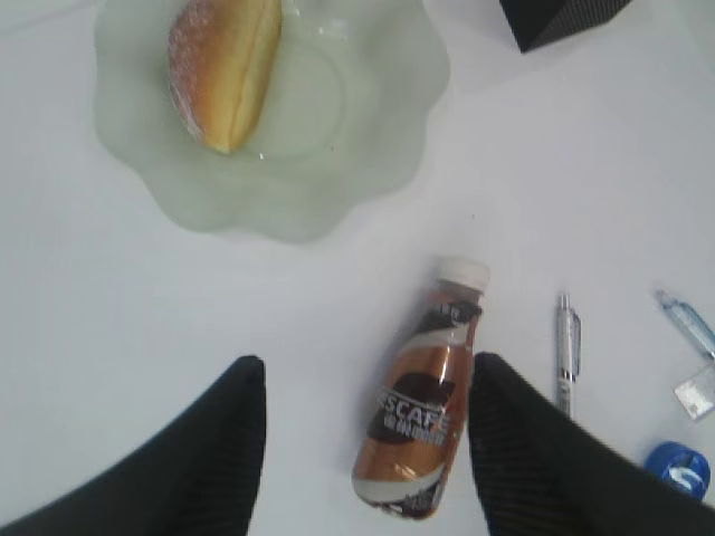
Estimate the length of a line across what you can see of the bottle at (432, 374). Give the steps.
Physical span ≈ 15.9 cm
Edges: (388, 510), (471, 260)
Span in the image = √((471 − 388)² + (510 − 260)²) = 263 px
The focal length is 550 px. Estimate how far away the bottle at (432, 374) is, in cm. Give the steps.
Depth = focal length × physical span / span in the image = 550 × 15.9 / 263 = 33.3 cm
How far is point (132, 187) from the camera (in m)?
0.383
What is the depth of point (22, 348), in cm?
37.4
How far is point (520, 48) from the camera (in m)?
0.400
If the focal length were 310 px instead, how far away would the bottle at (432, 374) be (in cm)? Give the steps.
Depth = focal length × physical span / span in the image = 310 × 15.9 / 263 = 18.7 cm
